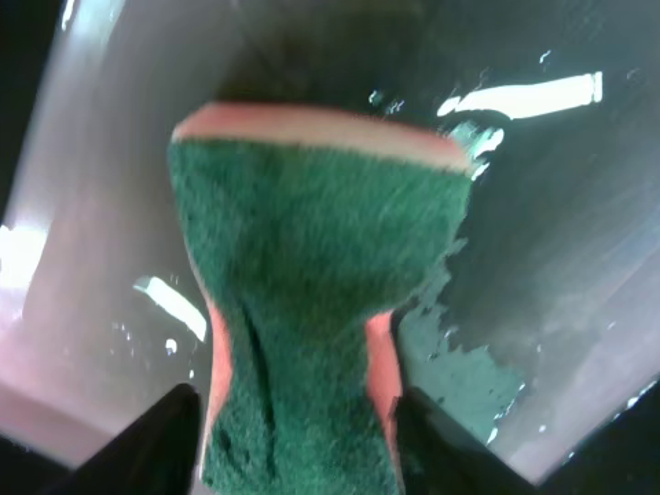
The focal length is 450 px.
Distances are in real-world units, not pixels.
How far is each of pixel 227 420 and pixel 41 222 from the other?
7.1 centimetres

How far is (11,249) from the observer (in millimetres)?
116

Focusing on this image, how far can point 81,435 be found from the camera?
14.1 cm

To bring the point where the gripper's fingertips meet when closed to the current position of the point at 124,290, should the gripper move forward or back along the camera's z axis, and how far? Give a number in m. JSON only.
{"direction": "forward", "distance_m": 0.025}

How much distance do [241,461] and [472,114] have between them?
9.4cm

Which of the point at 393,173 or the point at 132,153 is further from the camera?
the point at 132,153

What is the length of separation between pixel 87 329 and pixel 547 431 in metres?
0.135

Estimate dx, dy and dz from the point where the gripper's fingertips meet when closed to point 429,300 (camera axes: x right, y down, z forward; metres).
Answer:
(0.033, -0.020, 0.022)

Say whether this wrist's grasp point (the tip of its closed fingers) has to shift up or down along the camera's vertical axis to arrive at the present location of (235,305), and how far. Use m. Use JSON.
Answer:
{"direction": "up", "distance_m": 0.022}

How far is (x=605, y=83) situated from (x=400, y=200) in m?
0.055

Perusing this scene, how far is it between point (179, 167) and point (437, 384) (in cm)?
9.1

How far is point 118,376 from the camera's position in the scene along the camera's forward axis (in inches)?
5.15

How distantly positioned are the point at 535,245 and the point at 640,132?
0.031m

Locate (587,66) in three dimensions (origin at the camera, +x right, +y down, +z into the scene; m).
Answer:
(0.053, -0.037, 0.095)

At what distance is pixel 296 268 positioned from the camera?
3.25 inches

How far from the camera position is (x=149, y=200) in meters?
0.109

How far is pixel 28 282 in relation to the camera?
12.0 cm

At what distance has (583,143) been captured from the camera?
0.330ft

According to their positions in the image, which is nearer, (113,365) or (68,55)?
(68,55)

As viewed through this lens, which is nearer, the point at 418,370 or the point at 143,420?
the point at 143,420

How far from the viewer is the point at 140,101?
101 millimetres

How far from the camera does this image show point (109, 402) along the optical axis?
0.135 meters

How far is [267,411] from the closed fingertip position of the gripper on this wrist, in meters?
0.006

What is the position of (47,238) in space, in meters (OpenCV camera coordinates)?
(-0.076, -0.002, 0.115)

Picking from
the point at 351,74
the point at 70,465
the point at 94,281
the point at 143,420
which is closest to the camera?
the point at 143,420

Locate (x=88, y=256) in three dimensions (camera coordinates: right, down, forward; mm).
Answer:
(-65, 2, 116)

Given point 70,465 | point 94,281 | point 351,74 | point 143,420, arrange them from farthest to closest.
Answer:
1. point 70,465
2. point 94,281
3. point 351,74
4. point 143,420
